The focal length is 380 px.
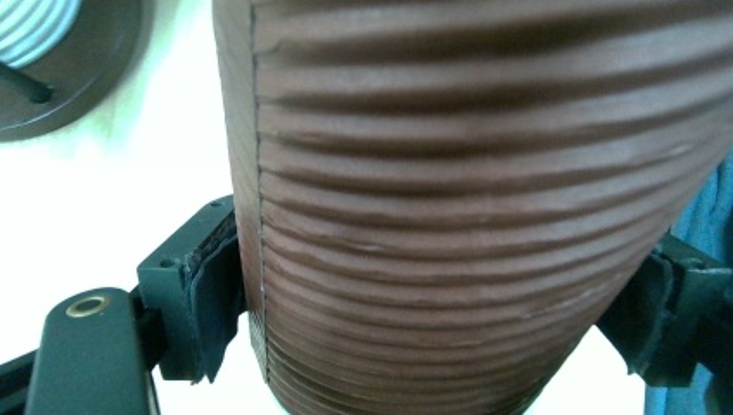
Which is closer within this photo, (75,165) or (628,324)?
(628,324)

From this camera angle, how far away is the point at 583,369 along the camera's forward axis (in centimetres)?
16.3

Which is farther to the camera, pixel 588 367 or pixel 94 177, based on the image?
pixel 588 367

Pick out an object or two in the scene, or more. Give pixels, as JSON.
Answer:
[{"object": "ribbed brown paper cup", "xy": [465, 208]}]

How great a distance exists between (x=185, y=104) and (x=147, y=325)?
0.12m

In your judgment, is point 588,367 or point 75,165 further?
point 588,367

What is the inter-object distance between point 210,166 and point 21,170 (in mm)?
68

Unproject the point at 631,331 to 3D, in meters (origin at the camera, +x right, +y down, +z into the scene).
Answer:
(0.047, 0.022, 0.065)

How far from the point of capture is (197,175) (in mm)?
148

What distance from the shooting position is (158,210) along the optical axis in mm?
145

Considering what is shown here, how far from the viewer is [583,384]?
163mm

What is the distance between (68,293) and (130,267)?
23 mm

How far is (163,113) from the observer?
5.85 inches

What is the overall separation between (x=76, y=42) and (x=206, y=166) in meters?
0.06

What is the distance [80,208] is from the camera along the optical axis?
0.14m

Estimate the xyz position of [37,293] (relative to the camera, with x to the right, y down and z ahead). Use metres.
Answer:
(-0.120, 0.032, 0.137)

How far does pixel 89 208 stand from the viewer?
14.2 centimetres

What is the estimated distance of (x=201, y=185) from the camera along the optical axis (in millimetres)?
148
